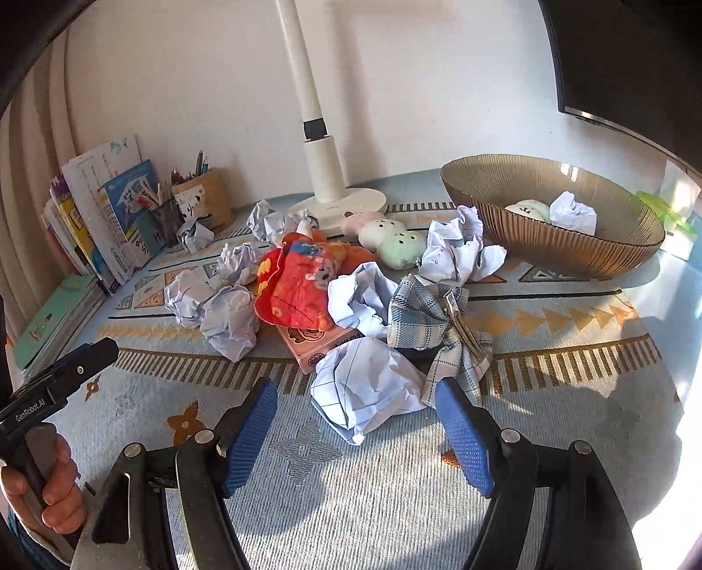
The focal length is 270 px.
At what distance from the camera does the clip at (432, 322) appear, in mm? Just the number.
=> 143
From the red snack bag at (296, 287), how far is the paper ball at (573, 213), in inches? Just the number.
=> 11.7
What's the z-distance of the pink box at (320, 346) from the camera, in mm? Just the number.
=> 175
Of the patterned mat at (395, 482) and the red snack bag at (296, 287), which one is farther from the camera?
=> red snack bag
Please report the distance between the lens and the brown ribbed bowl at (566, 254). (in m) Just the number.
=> 0.148
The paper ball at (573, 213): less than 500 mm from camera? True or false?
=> true
